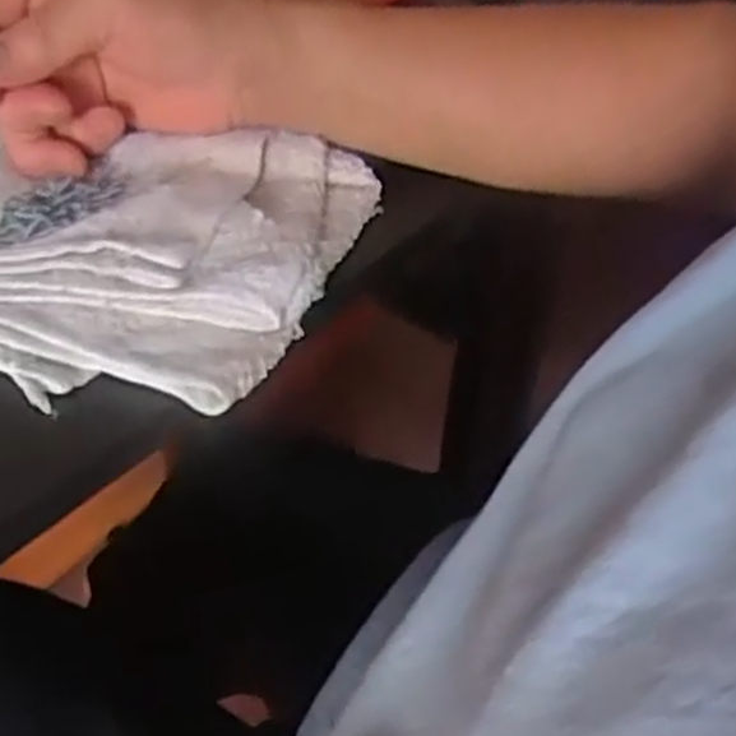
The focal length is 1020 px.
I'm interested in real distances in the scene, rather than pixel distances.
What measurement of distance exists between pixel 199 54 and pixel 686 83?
0.204 meters

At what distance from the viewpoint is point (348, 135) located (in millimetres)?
443

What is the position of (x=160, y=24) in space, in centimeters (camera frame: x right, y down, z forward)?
(-8.2, -13.6, 39.6)

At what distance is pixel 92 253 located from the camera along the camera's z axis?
37.4 cm

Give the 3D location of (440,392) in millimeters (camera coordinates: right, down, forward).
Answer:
(64, 20, 906)

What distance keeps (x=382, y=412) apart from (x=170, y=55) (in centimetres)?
51.8

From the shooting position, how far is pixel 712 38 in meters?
0.420

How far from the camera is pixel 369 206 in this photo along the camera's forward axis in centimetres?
43.5

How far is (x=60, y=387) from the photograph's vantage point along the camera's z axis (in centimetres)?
34.4

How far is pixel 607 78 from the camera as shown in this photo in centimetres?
42.5

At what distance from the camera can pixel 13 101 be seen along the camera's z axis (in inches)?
15.39

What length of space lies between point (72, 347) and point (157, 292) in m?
0.036

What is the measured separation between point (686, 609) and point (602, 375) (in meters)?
0.086

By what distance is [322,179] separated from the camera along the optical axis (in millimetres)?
438

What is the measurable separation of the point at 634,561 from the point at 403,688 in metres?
0.105

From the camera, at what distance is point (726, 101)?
0.431 meters

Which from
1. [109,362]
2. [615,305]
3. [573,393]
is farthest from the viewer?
[615,305]

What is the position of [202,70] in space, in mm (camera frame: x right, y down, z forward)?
(-68, -122, 413)

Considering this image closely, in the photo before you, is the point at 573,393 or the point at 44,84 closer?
the point at 573,393

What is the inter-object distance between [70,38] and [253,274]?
118 mm

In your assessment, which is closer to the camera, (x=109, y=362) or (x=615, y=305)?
(x=109, y=362)

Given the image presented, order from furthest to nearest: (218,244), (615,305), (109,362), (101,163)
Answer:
(615,305) > (101,163) > (218,244) > (109,362)

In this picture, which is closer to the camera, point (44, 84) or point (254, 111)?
point (44, 84)
